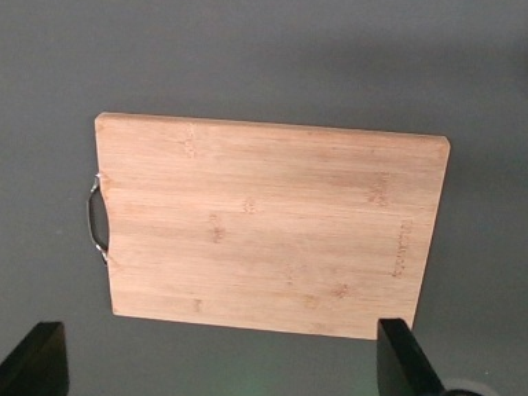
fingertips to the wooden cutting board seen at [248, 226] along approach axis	36.5 cm.
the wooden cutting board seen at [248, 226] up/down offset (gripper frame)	4.3 cm down.
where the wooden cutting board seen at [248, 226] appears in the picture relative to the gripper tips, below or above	Above.
